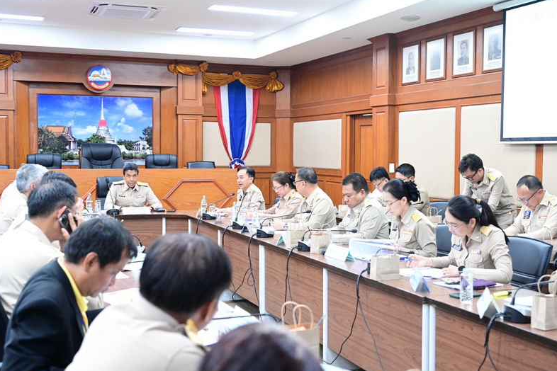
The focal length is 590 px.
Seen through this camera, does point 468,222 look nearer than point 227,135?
Yes

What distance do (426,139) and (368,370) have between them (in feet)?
15.6

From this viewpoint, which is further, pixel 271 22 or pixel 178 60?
pixel 178 60

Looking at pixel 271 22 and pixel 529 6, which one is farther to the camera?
pixel 271 22

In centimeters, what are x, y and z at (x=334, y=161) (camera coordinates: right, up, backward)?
(89, 39, -951)

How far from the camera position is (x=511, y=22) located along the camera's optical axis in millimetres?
6028

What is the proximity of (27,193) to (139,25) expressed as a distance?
5.23 meters

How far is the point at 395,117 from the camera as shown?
798 centimetres

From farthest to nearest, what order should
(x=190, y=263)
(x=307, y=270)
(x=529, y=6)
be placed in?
(x=529, y=6)
(x=307, y=270)
(x=190, y=263)

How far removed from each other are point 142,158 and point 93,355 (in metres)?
9.27

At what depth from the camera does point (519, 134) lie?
19.8 feet

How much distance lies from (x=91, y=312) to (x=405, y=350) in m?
1.53

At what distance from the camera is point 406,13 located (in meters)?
6.54

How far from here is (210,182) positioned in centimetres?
805

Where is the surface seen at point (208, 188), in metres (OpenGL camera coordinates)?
(-0.95, -0.04, -8.03)

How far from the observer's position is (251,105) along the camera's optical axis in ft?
35.0

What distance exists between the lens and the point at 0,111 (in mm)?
9189

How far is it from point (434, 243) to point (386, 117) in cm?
431

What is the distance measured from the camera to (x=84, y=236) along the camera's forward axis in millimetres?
1670

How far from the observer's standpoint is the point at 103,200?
6.96m

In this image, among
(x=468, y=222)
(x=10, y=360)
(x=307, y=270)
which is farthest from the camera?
(x=307, y=270)

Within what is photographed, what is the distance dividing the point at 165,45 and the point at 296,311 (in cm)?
655

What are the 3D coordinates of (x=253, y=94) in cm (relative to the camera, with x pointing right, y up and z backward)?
(-45, 164, -1069)
